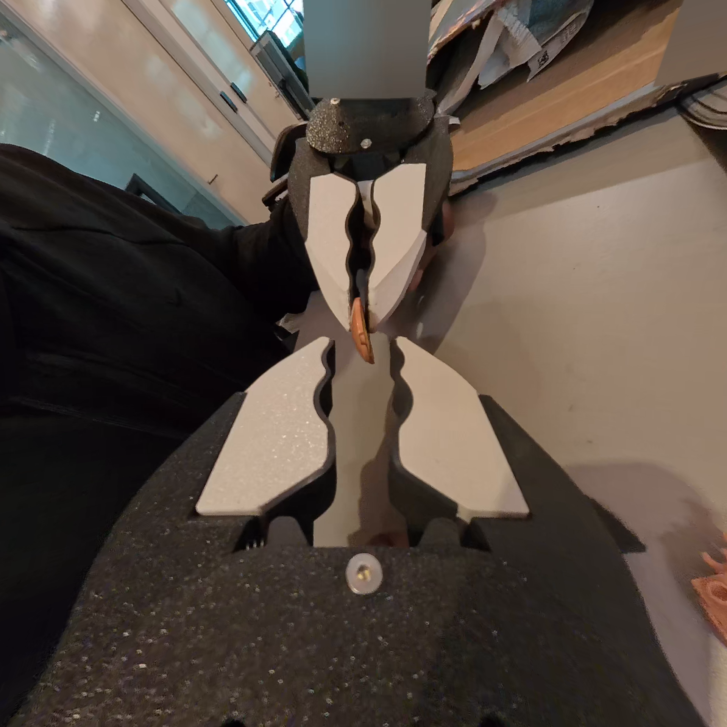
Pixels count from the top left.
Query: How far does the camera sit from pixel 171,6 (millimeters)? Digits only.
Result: 2352
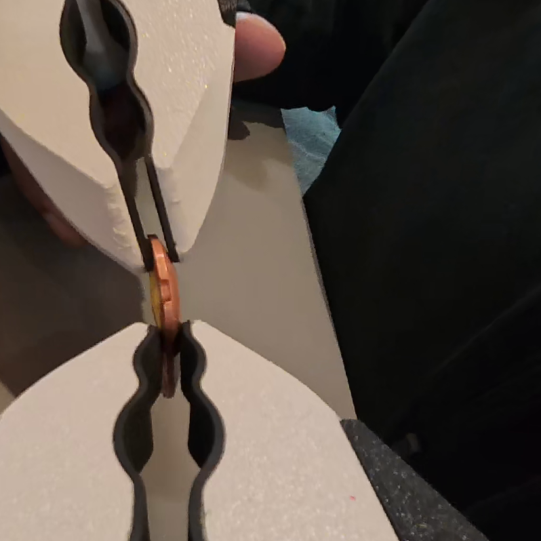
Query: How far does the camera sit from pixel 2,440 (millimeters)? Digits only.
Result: 79
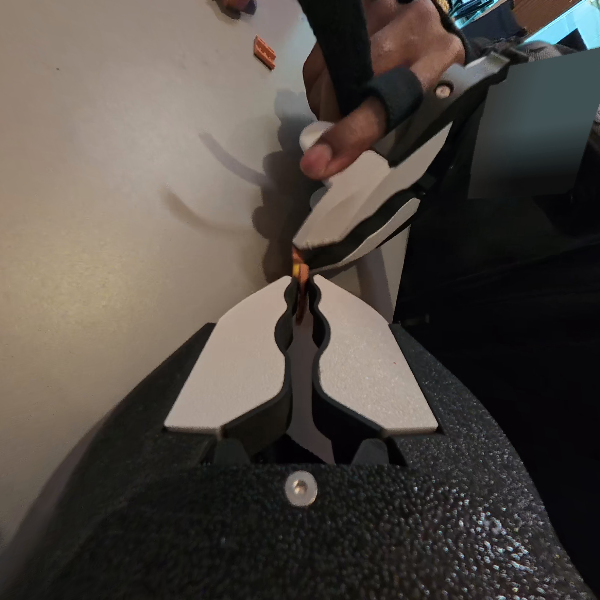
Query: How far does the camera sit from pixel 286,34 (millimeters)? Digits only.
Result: 230
